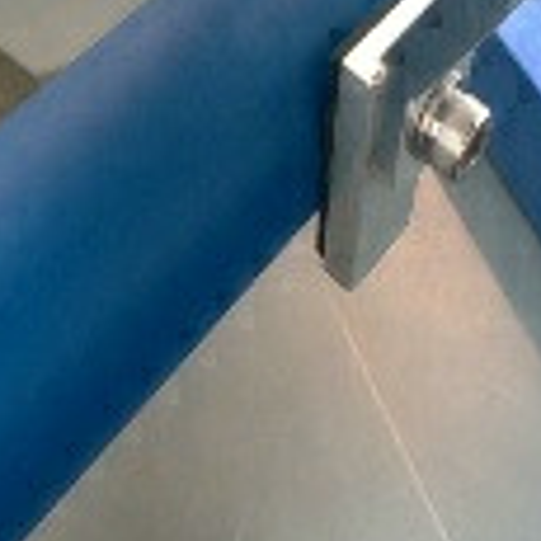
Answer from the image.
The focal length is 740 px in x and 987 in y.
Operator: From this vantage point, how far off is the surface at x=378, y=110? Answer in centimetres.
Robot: 10.9 centimeters
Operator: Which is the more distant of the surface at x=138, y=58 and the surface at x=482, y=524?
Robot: the surface at x=482, y=524
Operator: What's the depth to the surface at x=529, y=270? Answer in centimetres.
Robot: 35.5 centimeters
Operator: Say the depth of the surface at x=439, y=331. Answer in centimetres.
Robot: 33.4 centimeters
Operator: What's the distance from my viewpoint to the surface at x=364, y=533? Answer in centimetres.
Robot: 28.3 centimeters
